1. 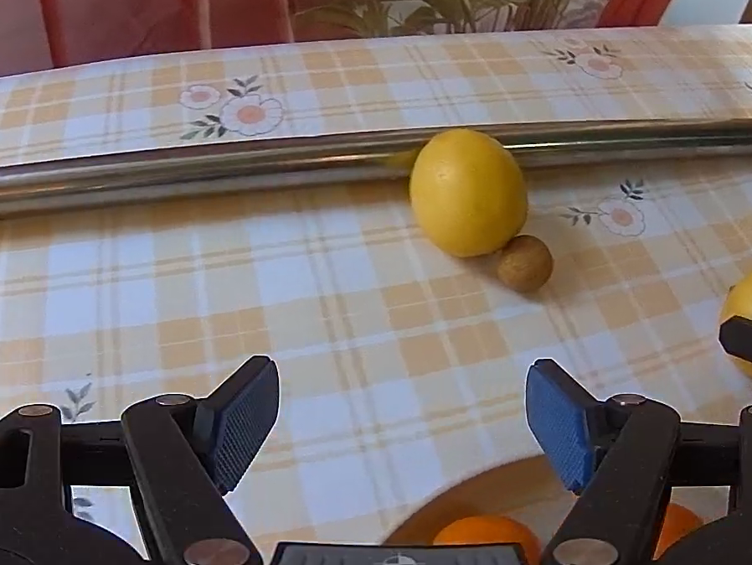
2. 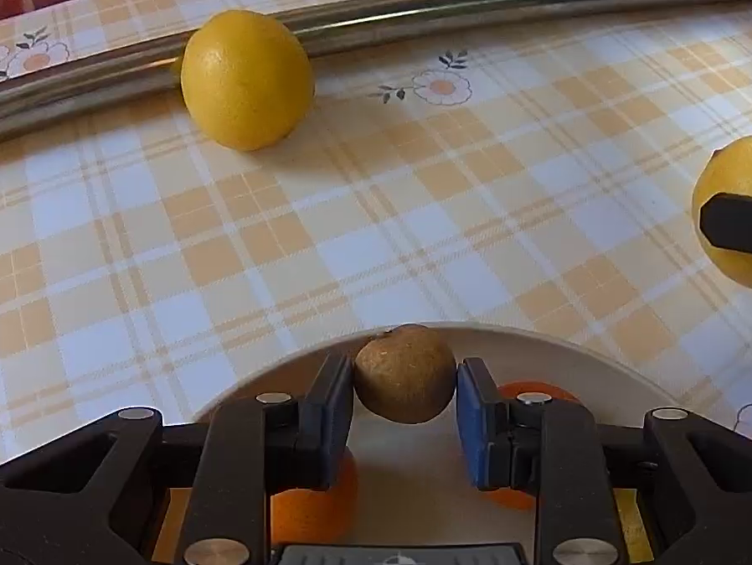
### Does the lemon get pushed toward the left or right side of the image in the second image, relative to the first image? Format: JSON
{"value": "left"}

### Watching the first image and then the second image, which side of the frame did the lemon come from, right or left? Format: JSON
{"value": "right"}

